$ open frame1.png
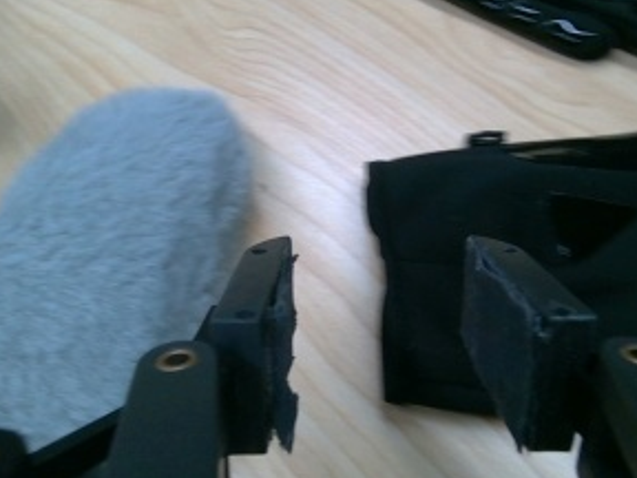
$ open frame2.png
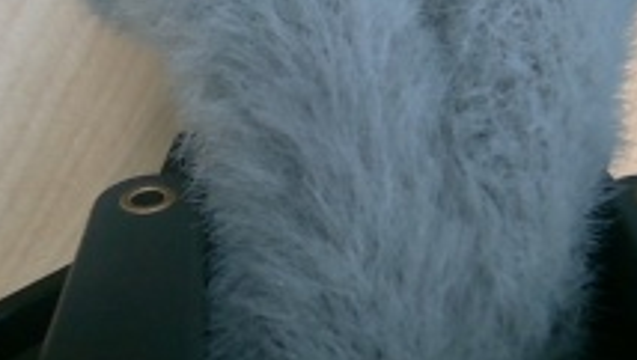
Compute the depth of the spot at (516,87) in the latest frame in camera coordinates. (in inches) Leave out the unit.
2.9
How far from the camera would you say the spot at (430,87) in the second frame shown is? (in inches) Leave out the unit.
2.9
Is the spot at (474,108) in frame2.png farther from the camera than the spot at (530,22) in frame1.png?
no
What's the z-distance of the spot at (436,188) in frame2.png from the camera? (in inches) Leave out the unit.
2.9
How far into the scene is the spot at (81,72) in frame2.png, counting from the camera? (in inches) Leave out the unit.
5.9
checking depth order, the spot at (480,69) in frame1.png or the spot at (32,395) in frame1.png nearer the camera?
spot at (32,395) in frame1.png
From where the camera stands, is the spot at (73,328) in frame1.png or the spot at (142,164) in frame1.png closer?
spot at (73,328) in frame1.png
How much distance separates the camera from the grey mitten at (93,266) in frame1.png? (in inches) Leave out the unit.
5.2
